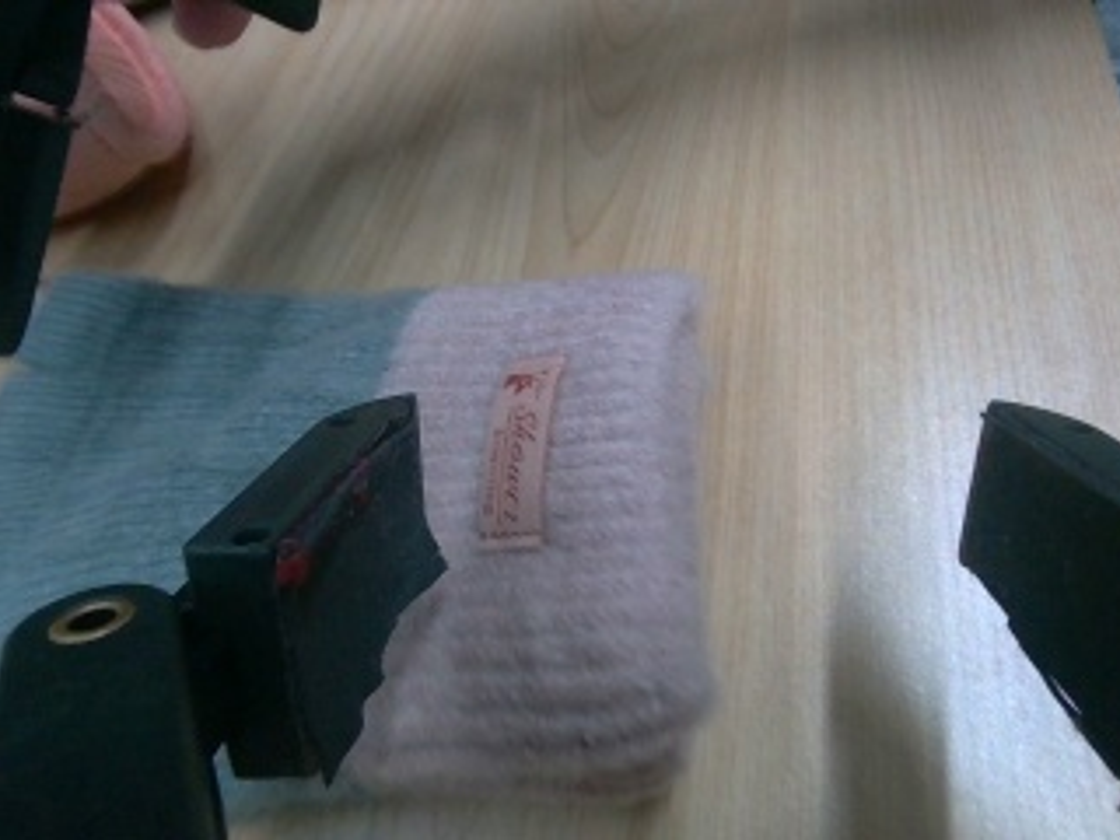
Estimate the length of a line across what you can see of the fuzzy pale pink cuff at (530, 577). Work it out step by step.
True size ≈ 9.9 cm
Edges: (530, 285), (530, 796)
Size in pixels = 796 - 285 = 511 px
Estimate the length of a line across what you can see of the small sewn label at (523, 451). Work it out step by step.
True size ≈ 1.0 cm
Edges: (489, 448), (545, 454)
Size in pixels = √((545 - 489)² + (454 - 448)²) = 56 px
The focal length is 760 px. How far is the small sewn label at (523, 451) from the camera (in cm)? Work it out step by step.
Depth = focal length × true size / size in pixels = 760 × 1.0 / 56 = 13.6 cm
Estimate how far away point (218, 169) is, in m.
0.22
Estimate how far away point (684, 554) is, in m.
0.13
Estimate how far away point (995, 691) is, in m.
0.12
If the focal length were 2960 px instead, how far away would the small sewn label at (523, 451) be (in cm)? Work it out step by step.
Depth = focal length × true size / size in pixels = 2960 × 1.0 / 56 = 52.9 cm
